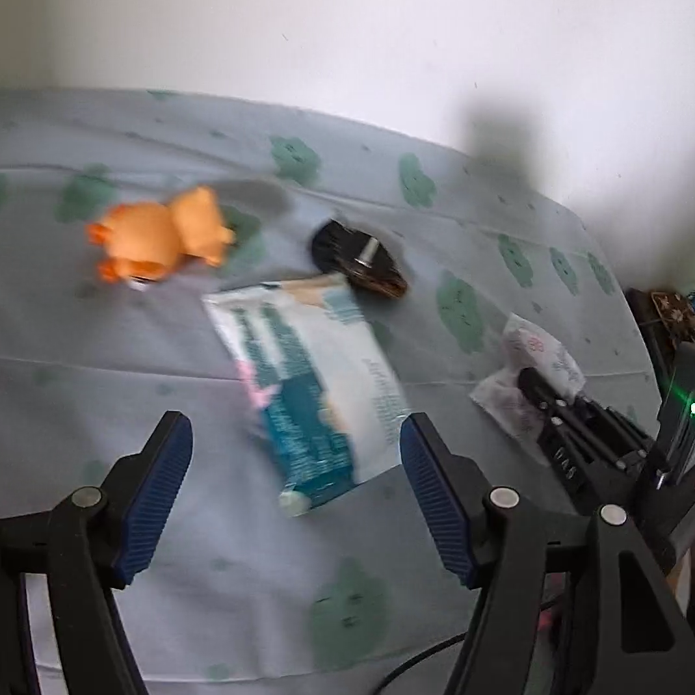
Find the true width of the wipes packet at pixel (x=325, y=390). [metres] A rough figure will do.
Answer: It measures about 0.08 m.
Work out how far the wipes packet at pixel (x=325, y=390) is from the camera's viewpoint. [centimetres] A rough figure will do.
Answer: Close to 20 cm.
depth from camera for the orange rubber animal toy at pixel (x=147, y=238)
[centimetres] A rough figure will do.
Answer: About 22 cm.
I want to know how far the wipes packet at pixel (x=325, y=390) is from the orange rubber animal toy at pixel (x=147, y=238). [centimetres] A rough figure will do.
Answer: Roughly 13 cm in a straight line.
